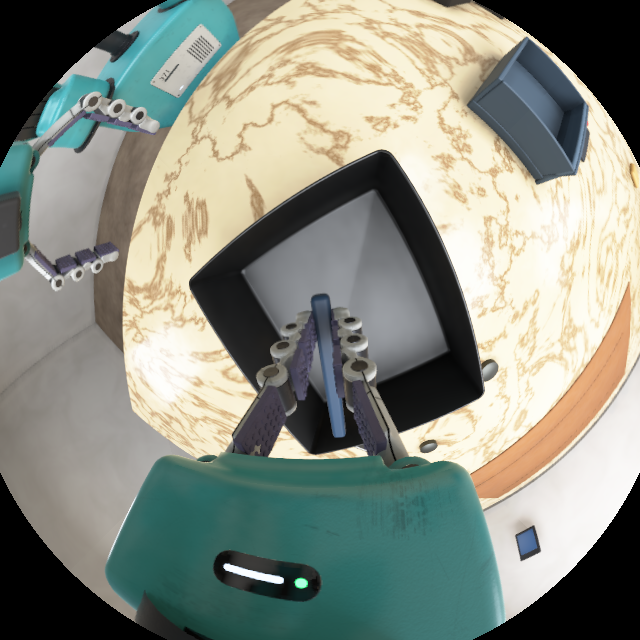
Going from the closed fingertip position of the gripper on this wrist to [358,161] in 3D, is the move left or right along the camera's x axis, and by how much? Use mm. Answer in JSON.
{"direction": "right", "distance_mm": 34}

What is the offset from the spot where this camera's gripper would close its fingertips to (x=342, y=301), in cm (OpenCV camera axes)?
(3.5, -4.0, 19.9)

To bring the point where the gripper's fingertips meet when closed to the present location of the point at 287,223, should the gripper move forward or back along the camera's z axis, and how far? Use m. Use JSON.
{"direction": "forward", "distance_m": 0.107}

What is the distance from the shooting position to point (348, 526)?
0.025 meters

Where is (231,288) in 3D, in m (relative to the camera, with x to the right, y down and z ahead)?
(-0.141, -0.050, 0.318)

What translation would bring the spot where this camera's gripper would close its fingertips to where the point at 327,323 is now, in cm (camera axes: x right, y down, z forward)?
(0.3, -0.7, 0.5)

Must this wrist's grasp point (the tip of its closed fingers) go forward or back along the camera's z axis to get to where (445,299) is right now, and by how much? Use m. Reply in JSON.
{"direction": "forward", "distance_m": 0.099}

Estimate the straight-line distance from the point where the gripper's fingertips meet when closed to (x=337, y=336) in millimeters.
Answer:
30

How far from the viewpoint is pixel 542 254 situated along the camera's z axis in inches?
10.30

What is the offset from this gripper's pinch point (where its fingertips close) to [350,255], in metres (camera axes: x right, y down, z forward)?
(0.046, -0.111, 0.173)

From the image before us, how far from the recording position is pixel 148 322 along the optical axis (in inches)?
17.85

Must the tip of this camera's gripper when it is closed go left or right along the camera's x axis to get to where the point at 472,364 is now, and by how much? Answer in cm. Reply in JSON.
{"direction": "right", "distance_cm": 20.0}

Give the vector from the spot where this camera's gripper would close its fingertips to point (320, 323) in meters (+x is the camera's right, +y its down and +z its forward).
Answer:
(-0.002, -0.007, 0.005)

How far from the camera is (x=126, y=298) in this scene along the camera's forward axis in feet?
1.426

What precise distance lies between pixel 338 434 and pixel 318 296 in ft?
0.497

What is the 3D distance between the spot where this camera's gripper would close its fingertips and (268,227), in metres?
0.156

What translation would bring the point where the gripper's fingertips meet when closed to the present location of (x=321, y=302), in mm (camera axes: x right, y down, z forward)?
(-1, -22, -1)

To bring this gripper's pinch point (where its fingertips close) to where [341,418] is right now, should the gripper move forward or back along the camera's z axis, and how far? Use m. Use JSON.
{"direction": "forward", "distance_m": 0.046}
